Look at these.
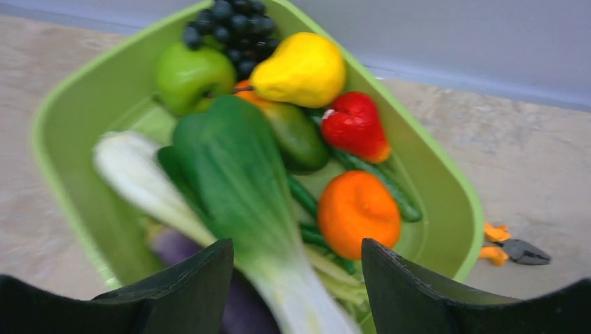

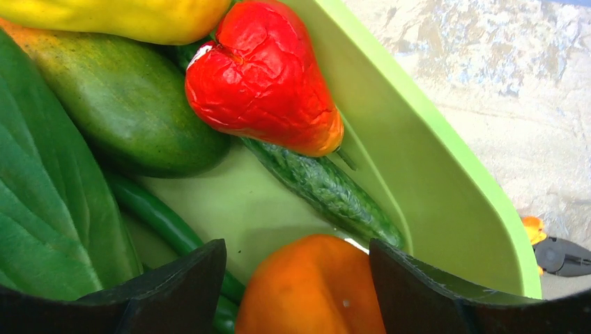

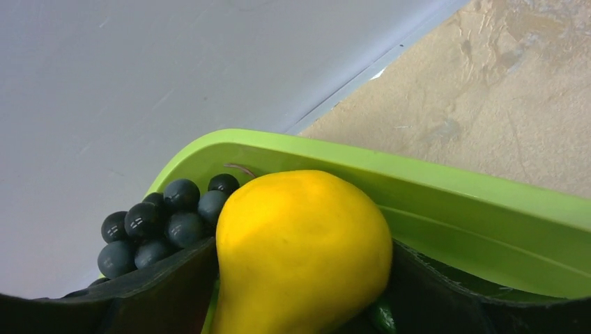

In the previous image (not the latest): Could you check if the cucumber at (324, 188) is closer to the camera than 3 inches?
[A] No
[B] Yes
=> A
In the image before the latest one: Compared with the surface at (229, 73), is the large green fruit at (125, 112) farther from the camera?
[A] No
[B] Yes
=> B
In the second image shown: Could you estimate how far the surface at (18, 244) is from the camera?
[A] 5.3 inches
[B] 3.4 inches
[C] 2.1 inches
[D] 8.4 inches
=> B
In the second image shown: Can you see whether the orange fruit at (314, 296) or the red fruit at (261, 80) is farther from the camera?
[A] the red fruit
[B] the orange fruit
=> B
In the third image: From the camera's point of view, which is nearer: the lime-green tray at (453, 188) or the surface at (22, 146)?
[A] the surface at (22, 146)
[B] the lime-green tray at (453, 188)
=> B
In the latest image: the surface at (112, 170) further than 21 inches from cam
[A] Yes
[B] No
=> B
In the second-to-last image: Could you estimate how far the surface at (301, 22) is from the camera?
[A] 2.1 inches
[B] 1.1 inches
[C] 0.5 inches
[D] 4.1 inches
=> D
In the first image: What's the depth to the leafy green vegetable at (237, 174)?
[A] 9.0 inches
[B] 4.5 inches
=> A
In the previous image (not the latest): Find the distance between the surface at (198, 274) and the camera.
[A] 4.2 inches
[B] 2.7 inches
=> A
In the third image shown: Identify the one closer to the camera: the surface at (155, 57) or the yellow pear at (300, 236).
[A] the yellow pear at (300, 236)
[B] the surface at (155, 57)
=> A
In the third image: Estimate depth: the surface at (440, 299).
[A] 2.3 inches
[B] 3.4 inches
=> B
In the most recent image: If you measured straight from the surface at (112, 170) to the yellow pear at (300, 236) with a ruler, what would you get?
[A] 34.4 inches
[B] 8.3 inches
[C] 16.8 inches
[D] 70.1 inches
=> B
